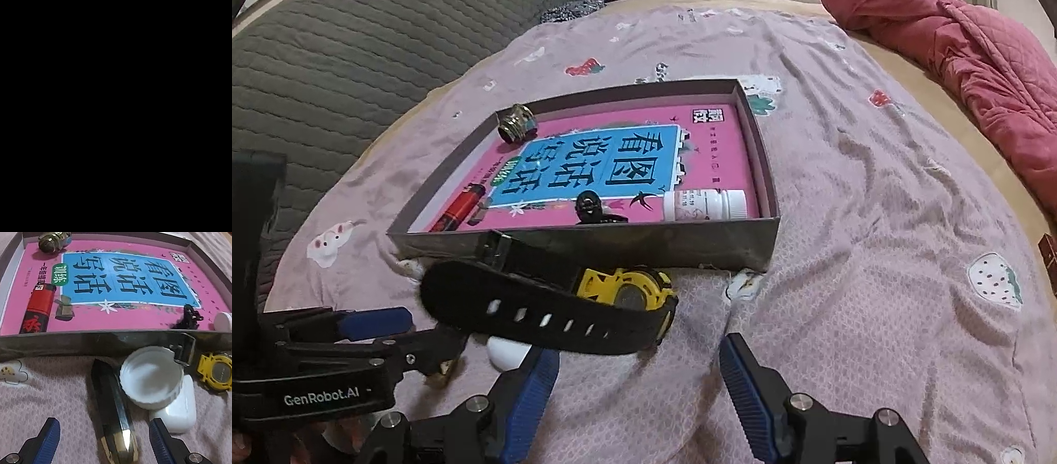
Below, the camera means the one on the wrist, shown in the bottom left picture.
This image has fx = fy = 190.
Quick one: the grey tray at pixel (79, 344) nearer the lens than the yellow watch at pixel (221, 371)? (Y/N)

Y

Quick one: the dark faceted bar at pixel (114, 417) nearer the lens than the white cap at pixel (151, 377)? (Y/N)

Y

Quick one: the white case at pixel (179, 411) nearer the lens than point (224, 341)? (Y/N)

Y

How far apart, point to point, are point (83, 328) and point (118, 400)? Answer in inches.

approximately 3 in

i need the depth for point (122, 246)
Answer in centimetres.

approximately 27 cm

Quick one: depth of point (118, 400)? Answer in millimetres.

approximately 131 mm

